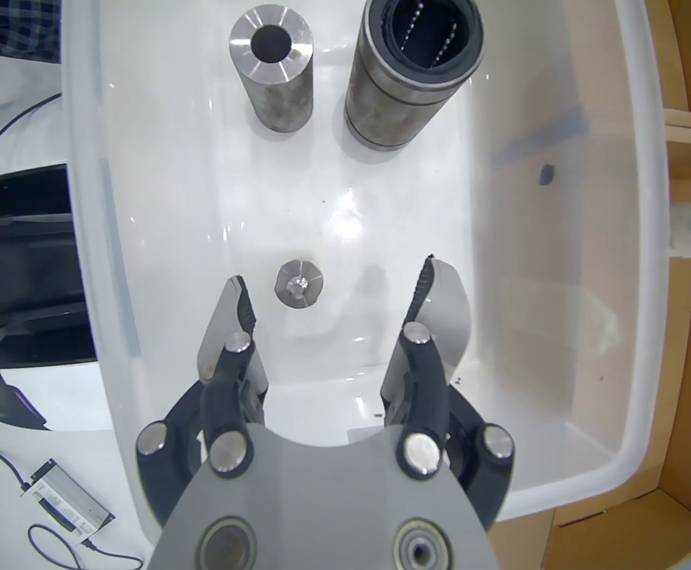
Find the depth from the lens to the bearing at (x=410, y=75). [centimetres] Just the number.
9.8

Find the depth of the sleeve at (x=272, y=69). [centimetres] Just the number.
11.3

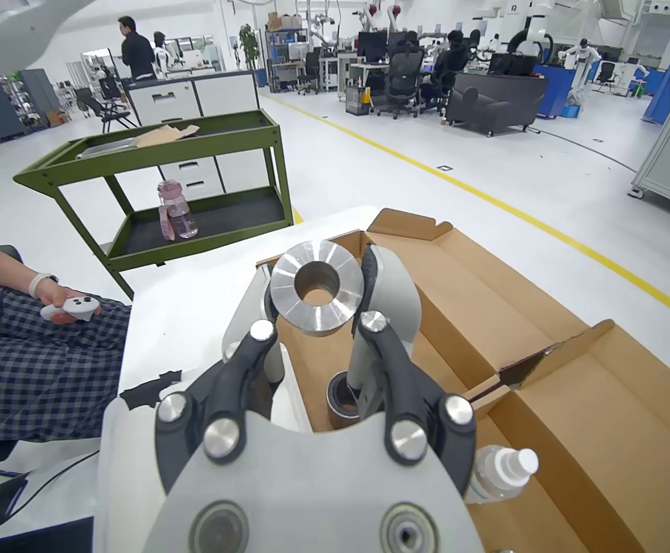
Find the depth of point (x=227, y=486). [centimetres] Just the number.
5.0

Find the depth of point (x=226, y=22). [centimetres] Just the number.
466.0

